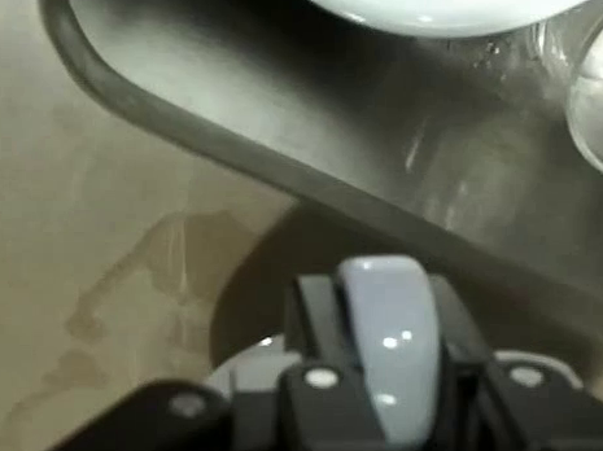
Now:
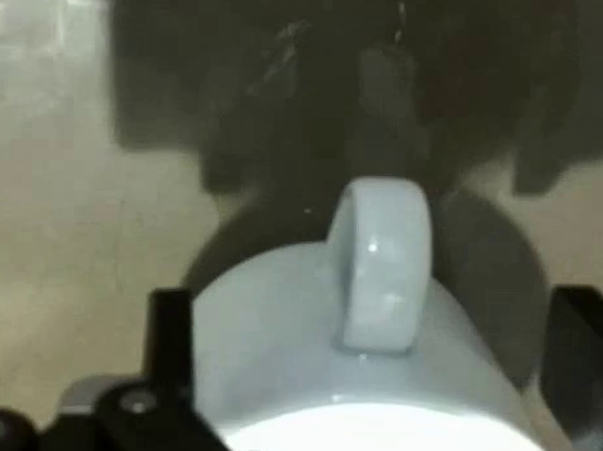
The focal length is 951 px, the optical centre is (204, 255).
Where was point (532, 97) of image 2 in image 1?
out of view
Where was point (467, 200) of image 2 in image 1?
out of view
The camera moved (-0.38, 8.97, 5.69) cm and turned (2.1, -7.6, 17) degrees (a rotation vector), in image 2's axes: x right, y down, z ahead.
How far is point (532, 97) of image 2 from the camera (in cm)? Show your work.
Match in image 1: out of view, so can't triangulate
Depth by eye: about 20.6 cm
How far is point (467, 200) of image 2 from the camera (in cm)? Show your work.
Match in image 1: out of view, so can't triangulate
Depth by eye: about 21.9 cm
